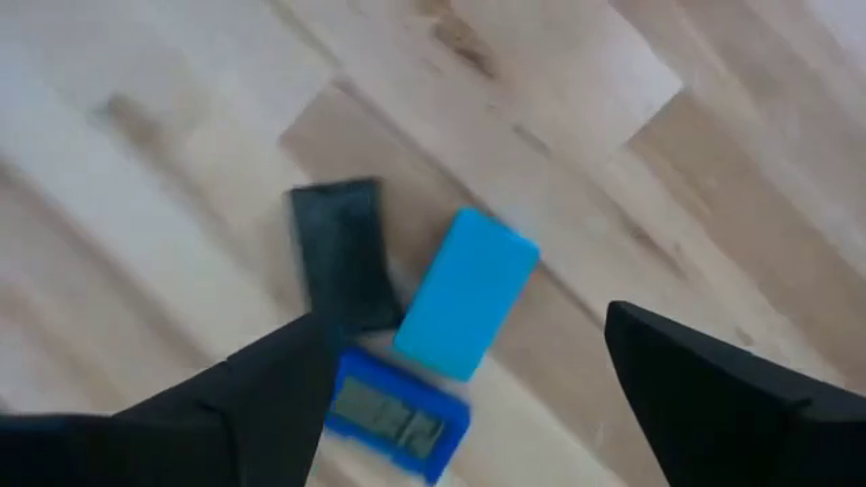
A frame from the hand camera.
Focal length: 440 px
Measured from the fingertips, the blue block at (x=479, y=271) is 6.0 cm away.
